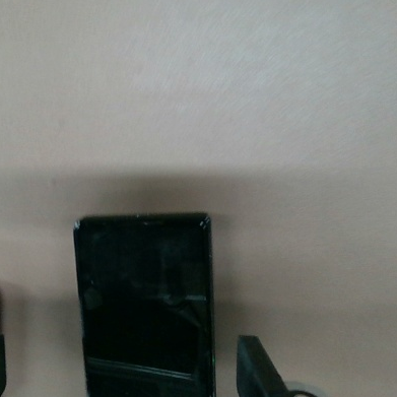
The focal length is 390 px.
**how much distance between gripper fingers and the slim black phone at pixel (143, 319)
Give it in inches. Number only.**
1.2

